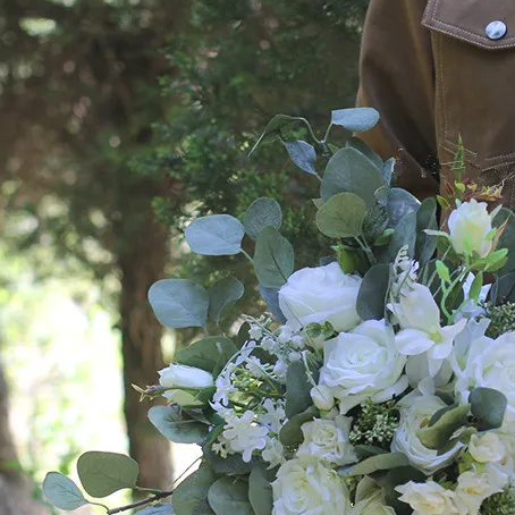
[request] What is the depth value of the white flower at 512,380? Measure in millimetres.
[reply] Close to 1084 millimetres.
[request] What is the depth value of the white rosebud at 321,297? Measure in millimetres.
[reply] Close to 1144 millimetres.
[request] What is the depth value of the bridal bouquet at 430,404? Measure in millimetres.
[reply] Close to 1099 millimetres.
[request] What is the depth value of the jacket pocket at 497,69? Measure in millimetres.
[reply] Close to 1309 millimetres.
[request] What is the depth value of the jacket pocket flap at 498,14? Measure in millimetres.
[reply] Close to 1309 millimetres.
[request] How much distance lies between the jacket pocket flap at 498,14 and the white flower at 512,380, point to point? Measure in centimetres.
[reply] Close to 38.6 centimetres.
